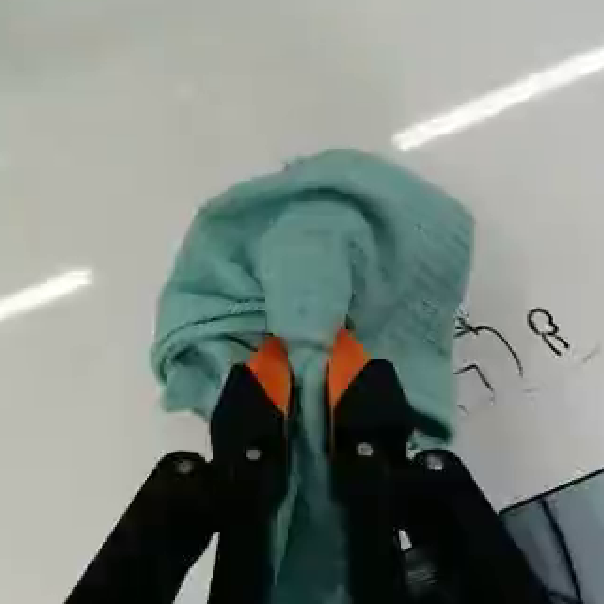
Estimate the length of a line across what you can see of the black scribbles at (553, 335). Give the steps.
True span ≈ 3.5 cm
Endpoints: (530, 310), (569, 353)
Span in the image = sqrt((569 - 530)^2 + (353 - 310)^2) = 58 px
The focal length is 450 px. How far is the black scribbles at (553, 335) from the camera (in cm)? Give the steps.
Distance = focal length * true span / span in the image = 450 * 3.5 / 58 = 27.2 cm
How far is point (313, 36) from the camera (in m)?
0.347
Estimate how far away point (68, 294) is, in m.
0.330
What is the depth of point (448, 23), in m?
0.334
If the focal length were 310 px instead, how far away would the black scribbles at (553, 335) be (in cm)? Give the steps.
Distance = focal length * true span / span in the image = 310 * 3.5 / 58 = 18.7 cm
